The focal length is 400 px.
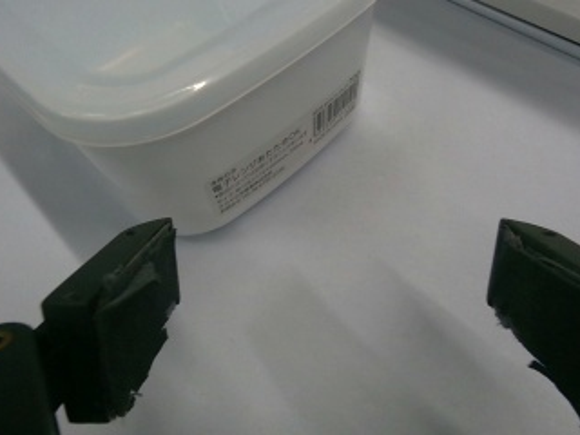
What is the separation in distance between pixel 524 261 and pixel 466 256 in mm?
59

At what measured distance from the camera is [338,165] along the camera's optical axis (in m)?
0.159

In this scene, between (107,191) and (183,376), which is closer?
(183,376)

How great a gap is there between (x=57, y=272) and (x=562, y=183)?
190 mm

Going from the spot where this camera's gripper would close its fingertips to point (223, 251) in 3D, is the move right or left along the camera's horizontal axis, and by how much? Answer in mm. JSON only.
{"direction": "left", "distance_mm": 35}

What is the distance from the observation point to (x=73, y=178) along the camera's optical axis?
0.163 metres

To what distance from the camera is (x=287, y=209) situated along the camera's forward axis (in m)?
0.149

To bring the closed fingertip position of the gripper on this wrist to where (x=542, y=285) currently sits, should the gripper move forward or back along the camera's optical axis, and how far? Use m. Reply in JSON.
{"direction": "back", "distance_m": 0.040}

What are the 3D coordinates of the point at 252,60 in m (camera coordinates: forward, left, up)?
(0.093, 0.009, 0.037)

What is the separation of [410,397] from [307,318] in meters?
0.038

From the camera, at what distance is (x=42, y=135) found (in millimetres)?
177

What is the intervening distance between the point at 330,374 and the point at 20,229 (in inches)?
5.00

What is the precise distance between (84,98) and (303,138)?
7.0 cm

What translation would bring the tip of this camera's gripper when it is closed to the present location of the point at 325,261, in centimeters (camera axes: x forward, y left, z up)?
(2.5, -0.1, -0.9)

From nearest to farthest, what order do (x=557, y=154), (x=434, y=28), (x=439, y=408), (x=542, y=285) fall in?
(x=542, y=285), (x=439, y=408), (x=557, y=154), (x=434, y=28)

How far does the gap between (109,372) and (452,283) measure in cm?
10.6

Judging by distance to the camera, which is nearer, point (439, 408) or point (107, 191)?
point (439, 408)

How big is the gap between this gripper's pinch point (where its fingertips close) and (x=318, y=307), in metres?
0.028

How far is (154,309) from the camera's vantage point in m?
0.081

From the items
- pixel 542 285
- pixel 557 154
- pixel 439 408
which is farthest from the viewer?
pixel 557 154

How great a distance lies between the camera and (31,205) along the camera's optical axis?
0.157m

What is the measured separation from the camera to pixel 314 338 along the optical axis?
124mm

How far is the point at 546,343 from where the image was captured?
0.073 metres

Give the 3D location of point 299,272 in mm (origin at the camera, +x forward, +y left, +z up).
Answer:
(135, -4, -19)

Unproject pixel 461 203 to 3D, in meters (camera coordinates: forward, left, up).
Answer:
(0.145, -0.064, 0.005)

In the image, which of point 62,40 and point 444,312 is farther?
point 62,40

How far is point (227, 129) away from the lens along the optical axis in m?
0.107
